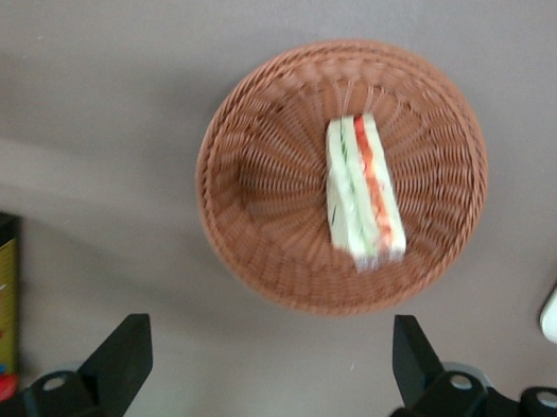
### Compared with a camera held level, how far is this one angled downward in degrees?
roughly 67 deg

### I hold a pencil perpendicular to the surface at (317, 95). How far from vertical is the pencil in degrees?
roughly 2 deg

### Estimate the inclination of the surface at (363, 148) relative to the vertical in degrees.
roughly 37 deg

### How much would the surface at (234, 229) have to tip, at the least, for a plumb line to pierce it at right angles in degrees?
roughly 61 deg

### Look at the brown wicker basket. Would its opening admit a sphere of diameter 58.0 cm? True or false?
false

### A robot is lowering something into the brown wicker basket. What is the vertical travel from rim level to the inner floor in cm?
roughly 4.3 cm

